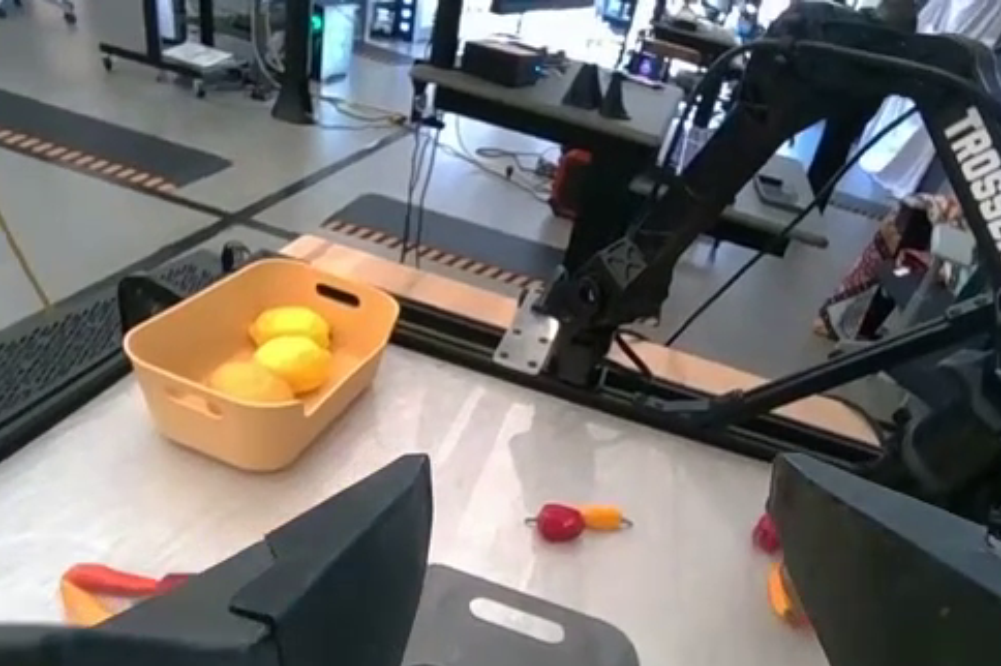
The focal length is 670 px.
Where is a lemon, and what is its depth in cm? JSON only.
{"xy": [284, 321], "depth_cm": 61.3}
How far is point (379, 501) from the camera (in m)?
0.087
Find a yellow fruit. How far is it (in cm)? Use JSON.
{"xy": [249, 379], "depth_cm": 54.8}
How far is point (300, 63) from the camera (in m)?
4.135
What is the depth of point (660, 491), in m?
0.599
